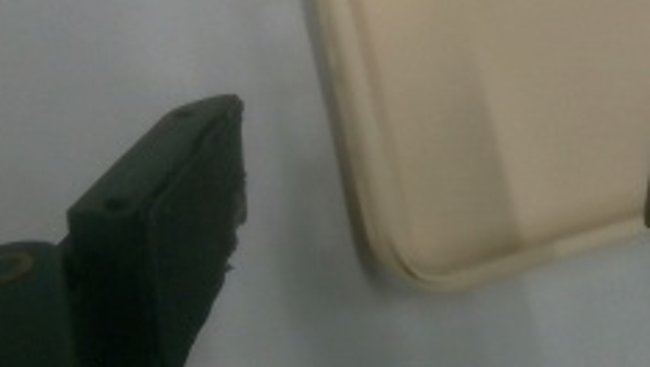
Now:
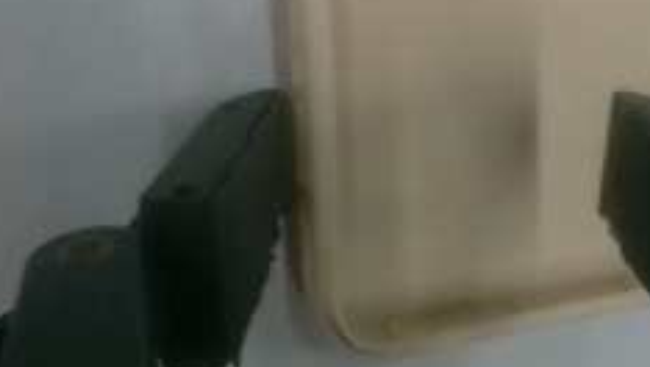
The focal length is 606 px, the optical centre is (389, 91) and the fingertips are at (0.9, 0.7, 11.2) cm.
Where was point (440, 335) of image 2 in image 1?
[498, 262]
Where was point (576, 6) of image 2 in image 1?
out of view
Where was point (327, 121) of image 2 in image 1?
[365, 101]
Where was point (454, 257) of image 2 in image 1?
[500, 207]
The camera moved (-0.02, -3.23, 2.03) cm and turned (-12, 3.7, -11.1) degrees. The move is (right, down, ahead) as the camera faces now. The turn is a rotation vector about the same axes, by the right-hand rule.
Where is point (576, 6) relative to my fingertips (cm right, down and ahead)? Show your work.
Match in image 1: out of view, so can't triangulate
Depth by eye ≈ 12.1 cm
Right of the camera = (x - centre x) × depth / focal length = (576 - 389) × 12.1 / 606 = 3.7 cm
Down from the camera = (y - centre y) × depth / focal length = (6 - 91) × 12.1 / 606 = -1.7 cm
Offset = (right, down, depth) - fingertips = (3.7, -1.7, 12.1) - (0.9, 0.7, 11.2) = (2.8, -2.4, 0.9) cm
If I closed now, would that point be between the fingertips? no
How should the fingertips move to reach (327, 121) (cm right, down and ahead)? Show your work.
Match in image 1: (365, 101)
Lens distortion: small
Corrected for the turn = (365, 101) rotated by (12, -3.7, 11.1) degrees = (336, -36)
Shift in y = -36 - 121 = -157 px
Pixels from centre = -36 - 91 = -127 px
Depth = (focal length × move down - pixels from centre × move ahead) / shift = (606 × (-3.23) - (-127) × 2.03) / (-157) = (-1957.38 - (-257.81)) / (-157) = -1699.57 / (-157) = 10.8 cm
Right of the camera = (x - centre x) × depth / focal length = (327 - 389) × 10.8 / 606 = -1.1 cm
Down from the camera = (y - centre y) × depth / focal length = (121 - 91) × 10.8 / 606 = 0.5 cm
Offset = (right, down, depth) - fingertips = (-1.1, 0.5, 10.8) - (0.9, 0.7, 11.2) = (-2.0, -0.2, -0.4) cm
If I closed now, would that point be between the fingertips? maybe
